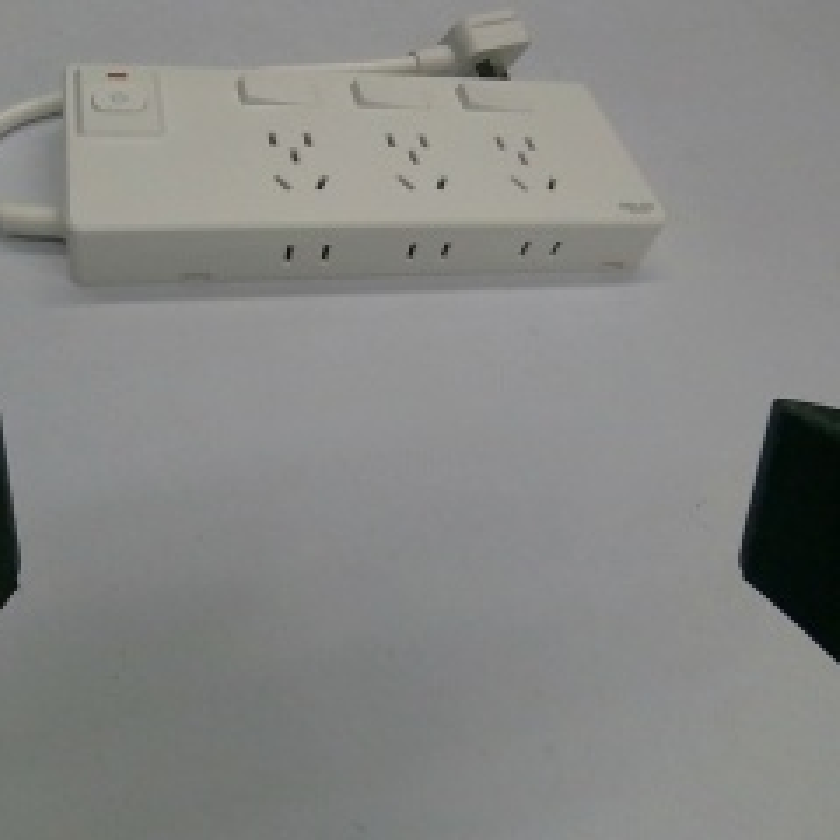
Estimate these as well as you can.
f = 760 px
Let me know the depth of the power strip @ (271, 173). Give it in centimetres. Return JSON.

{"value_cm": 25.8}

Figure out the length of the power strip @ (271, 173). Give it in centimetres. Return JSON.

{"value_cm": 20.9}

